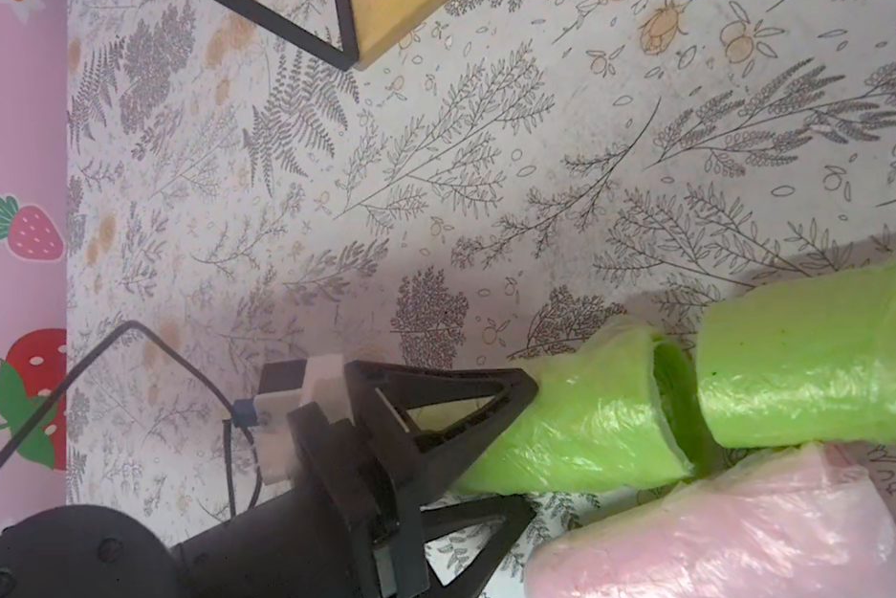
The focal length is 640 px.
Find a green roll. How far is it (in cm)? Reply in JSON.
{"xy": [612, 429], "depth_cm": 25.4}
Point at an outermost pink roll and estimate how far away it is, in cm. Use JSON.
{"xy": [765, 548], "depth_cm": 22.0}
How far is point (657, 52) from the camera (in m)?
0.30
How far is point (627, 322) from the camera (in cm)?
30.2
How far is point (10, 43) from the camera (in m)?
0.80
